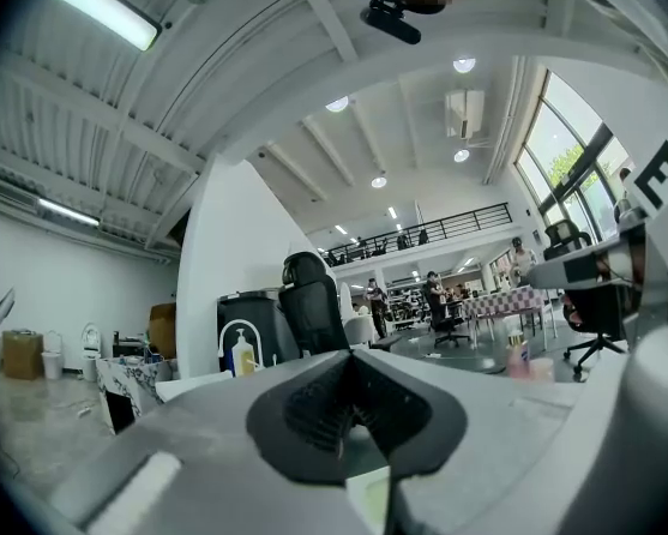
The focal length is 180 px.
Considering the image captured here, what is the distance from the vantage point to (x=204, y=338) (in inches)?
44.87

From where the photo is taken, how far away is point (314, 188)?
6989mm

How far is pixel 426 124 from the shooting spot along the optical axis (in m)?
4.13

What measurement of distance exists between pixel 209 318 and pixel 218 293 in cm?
23.0

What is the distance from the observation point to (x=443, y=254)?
5.70 meters

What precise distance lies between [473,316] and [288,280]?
2.53 m

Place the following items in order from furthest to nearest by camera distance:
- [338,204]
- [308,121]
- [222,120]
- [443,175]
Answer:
[338,204], [443,175], [308,121], [222,120]

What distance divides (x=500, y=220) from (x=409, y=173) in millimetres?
3881

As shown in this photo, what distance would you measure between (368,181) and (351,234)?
2574 millimetres

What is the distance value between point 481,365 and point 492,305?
2.537 feet

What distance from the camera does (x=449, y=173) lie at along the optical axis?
5702 mm

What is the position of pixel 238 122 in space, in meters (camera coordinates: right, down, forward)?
(-0.958, -1.386, 1.356)

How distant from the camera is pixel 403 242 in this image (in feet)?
21.24

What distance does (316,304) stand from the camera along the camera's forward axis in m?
0.87

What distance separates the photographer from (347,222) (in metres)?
7.65

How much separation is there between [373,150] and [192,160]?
558.6 cm

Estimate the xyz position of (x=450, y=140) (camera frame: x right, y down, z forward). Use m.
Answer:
(3.851, -4.234, 4.545)

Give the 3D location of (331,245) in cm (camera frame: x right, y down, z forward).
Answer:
(-12.5, -112.3, 911.2)

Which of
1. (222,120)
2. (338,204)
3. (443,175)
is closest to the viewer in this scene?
(222,120)

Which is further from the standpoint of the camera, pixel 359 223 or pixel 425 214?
pixel 359 223

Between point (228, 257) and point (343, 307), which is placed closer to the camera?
point (228, 257)

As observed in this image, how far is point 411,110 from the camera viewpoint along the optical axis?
3.77 metres

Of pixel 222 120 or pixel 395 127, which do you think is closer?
pixel 222 120
